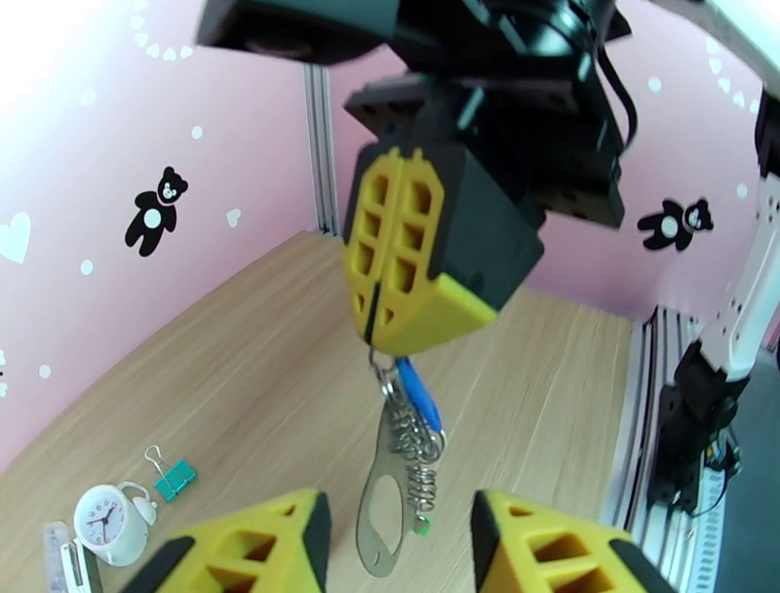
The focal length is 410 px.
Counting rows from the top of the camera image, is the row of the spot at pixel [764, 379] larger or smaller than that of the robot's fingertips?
The row number is smaller for the spot at pixel [764, 379].

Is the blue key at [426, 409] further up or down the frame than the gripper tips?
In the frame, the blue key at [426, 409] appears further up.

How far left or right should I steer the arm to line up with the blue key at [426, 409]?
Roughly 0.3 in right for the blue key at [426, 409].

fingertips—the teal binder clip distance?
Around 15.8 in, I'd say.

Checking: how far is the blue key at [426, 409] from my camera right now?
Roughly 6.0 in.

